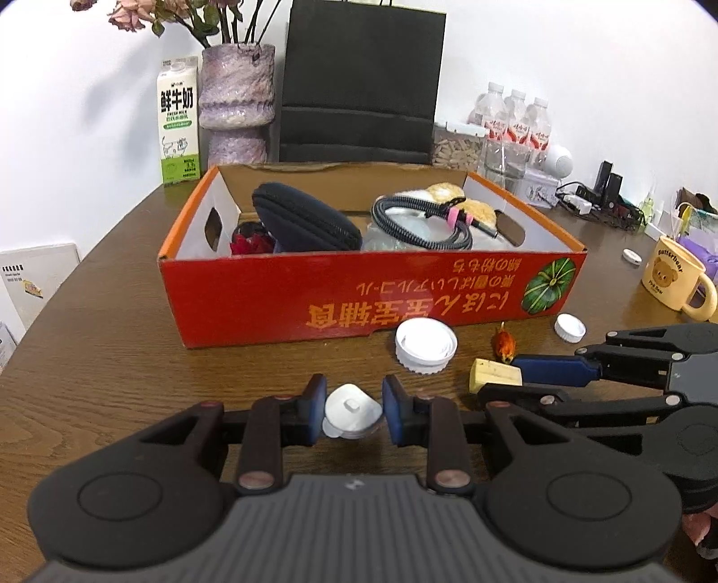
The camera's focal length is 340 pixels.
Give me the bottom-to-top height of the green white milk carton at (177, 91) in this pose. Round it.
About 22 cm
